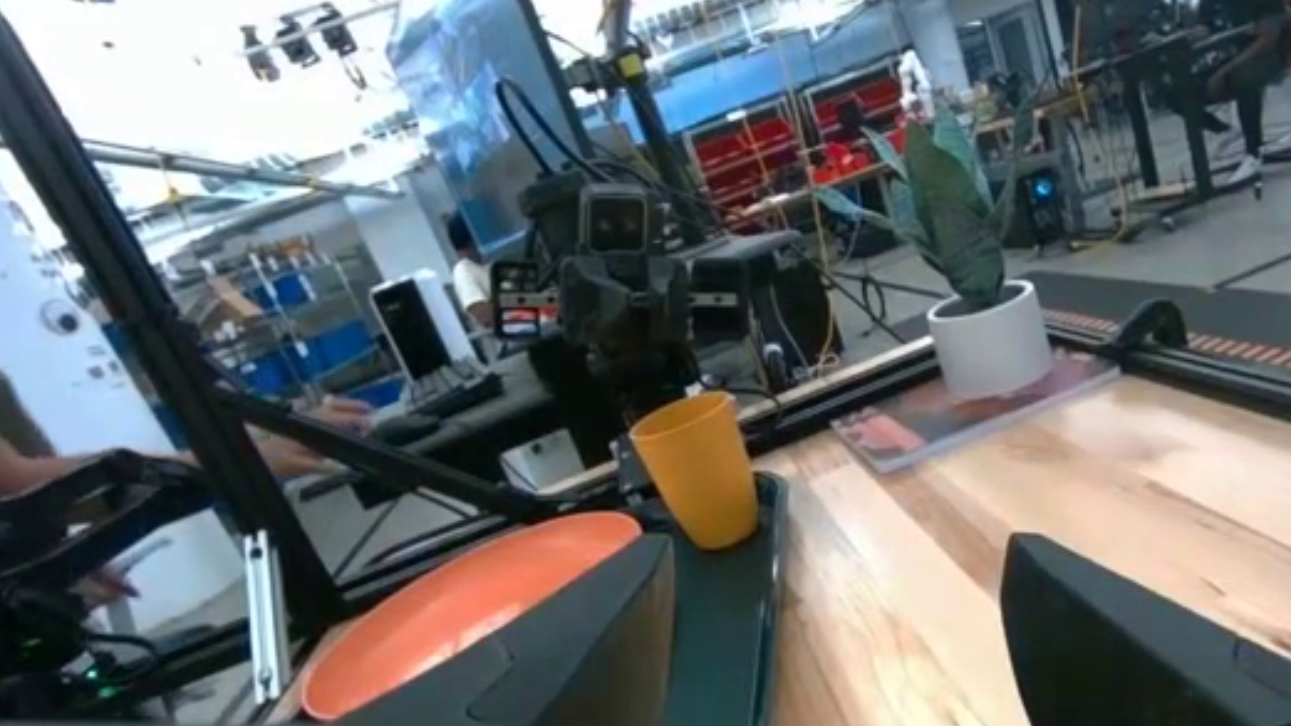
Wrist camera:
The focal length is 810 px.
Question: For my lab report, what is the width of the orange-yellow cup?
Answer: 7.2 centimeters

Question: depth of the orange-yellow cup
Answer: 57.5 centimeters

